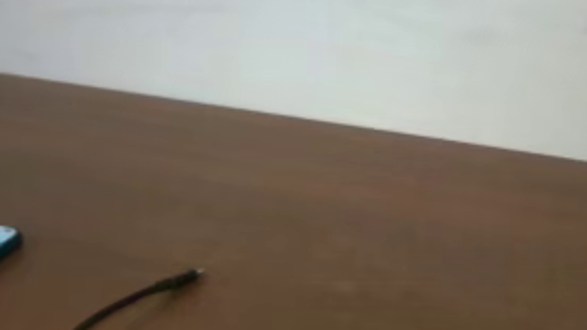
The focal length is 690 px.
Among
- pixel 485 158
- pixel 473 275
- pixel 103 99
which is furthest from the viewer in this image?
pixel 103 99

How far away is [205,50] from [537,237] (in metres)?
0.367

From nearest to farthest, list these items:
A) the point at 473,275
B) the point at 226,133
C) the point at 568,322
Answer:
the point at 568,322 → the point at 473,275 → the point at 226,133

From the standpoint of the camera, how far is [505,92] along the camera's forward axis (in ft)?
1.932

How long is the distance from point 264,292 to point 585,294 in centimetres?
19.9

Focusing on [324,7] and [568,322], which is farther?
[324,7]

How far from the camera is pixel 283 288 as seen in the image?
425 mm

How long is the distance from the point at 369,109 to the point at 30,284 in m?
0.328

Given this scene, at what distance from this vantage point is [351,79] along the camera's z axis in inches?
25.25

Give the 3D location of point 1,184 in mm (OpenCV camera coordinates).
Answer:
(-209, 16, 559)

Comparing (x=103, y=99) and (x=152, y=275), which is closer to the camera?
(x=152, y=275)

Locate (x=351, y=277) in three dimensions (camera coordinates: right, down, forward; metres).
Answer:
(0.038, 0.071, 0.432)

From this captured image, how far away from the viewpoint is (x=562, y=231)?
477mm

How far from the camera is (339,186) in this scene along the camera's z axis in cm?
54.7

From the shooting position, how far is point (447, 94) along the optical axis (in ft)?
2.003

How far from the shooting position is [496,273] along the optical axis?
43.1 cm

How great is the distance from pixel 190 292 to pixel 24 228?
0.461 feet

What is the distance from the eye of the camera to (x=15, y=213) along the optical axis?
1.699 ft

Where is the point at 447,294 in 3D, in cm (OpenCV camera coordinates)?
(9.4, 7.9, 41.1)

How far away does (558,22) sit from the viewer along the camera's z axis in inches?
21.55

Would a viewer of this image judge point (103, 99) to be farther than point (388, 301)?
Yes

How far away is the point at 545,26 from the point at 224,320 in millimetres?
354
